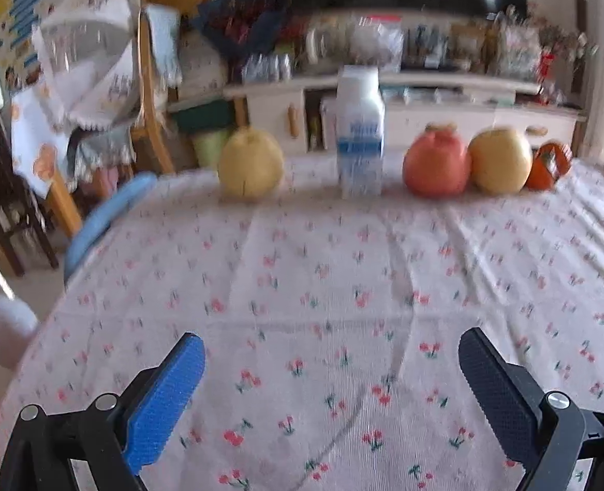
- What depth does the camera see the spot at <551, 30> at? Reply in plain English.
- Somewhere near 99.6cm.
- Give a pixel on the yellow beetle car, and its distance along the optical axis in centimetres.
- I can't spot any yellow beetle car.
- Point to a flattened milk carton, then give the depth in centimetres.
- I can't see the flattened milk carton here.
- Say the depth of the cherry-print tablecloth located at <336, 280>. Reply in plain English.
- The depth is 24.5cm.
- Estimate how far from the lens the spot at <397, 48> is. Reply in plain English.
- Around 106.1cm.
